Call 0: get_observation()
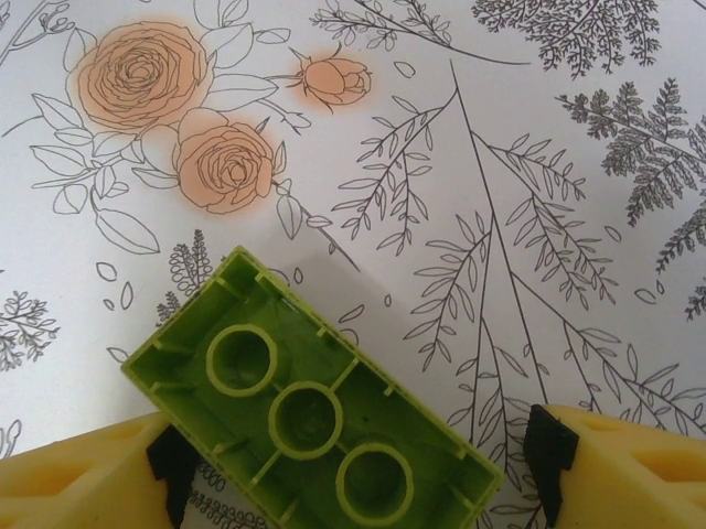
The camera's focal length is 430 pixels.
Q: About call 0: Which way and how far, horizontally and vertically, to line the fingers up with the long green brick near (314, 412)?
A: 0.4 inches to the left, 0.3 inches up.
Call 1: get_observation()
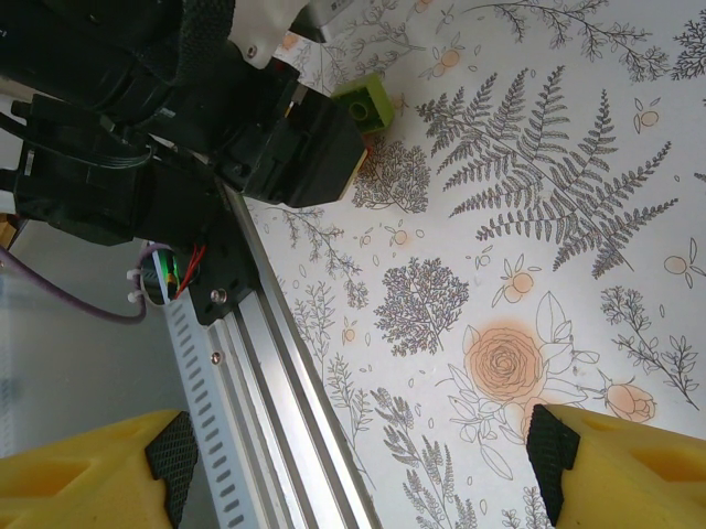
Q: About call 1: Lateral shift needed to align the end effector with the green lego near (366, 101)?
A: 0.3 inches to the right.
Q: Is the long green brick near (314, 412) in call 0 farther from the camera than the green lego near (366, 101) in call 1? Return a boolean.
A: False
